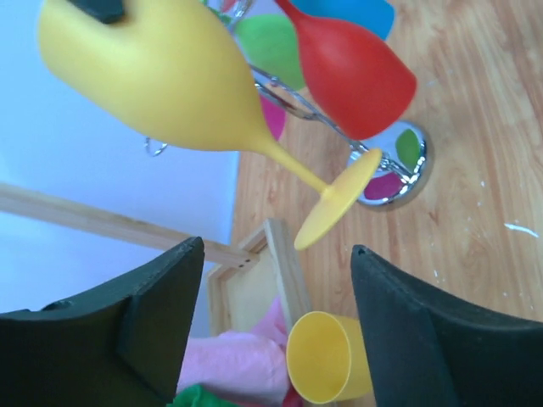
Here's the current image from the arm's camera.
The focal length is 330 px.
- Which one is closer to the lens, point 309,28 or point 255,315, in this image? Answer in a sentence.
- It's point 309,28.
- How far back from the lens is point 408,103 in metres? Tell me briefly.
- Roughly 0.296 meters.
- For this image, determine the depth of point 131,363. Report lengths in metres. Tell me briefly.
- Roughly 0.080 meters.
